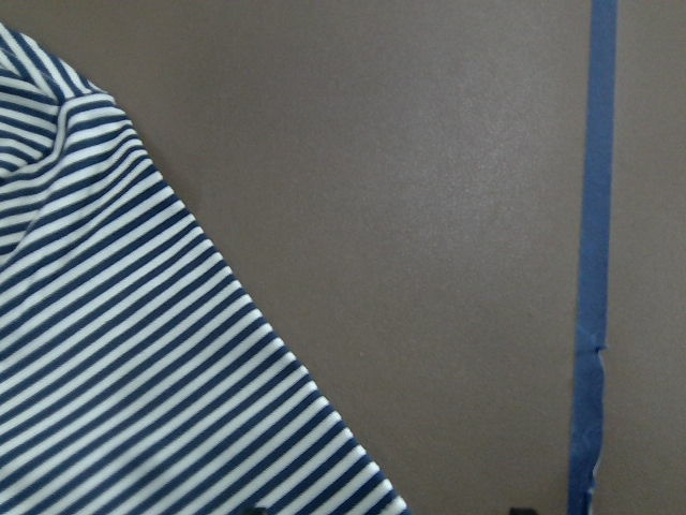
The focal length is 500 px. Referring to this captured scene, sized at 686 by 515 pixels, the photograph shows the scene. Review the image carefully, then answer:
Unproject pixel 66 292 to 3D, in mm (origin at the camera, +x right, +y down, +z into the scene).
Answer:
(-96, 13, 172)

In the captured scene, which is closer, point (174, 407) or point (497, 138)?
point (174, 407)

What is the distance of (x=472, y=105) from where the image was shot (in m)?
0.192

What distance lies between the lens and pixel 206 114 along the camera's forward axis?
19.3cm

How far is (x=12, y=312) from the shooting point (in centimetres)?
16.7

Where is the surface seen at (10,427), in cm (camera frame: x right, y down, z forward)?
(-10.9, 5.6, 16.1)

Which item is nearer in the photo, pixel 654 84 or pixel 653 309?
pixel 653 309

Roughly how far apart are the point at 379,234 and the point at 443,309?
0.035 metres

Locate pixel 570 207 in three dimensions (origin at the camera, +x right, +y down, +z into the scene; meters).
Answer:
(0.083, -0.018, 0.181)

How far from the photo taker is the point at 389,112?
7.57 inches

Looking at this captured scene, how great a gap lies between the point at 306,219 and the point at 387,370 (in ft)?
0.200

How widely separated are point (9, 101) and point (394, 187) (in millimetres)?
151

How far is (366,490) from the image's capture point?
155 mm

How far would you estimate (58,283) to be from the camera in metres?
0.172

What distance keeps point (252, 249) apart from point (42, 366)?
8.0 centimetres

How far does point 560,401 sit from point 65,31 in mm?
237

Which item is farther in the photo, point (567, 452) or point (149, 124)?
point (149, 124)

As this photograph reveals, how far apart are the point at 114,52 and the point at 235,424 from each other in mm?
155

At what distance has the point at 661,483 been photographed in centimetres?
15.7

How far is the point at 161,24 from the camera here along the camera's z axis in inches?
8.03

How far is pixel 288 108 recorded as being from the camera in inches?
7.60
